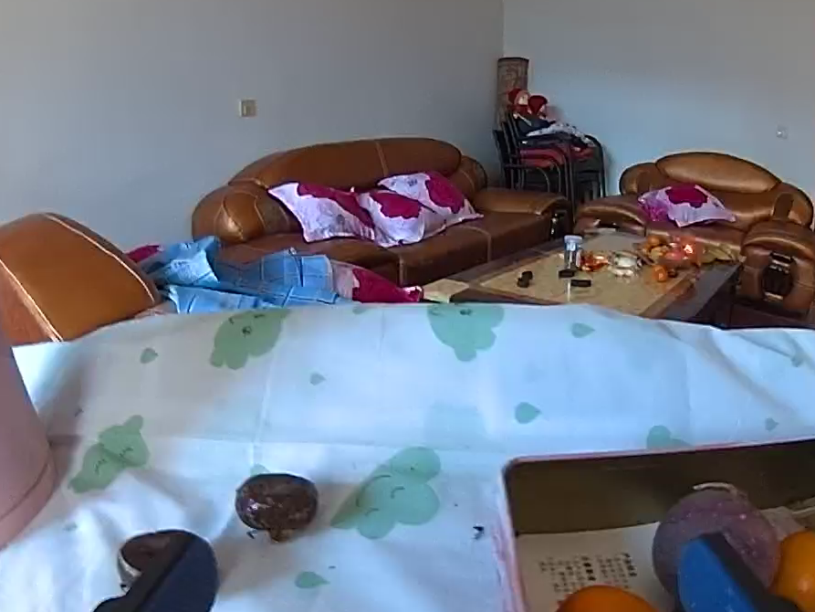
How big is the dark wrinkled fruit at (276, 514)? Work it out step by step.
Real size ~ 3.3 cm
Endpoints: (276, 473), (276, 543)
Size in the image = 543 - 473 = 70 px
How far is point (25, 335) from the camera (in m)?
0.97
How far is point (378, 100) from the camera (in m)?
3.21
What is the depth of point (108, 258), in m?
1.07
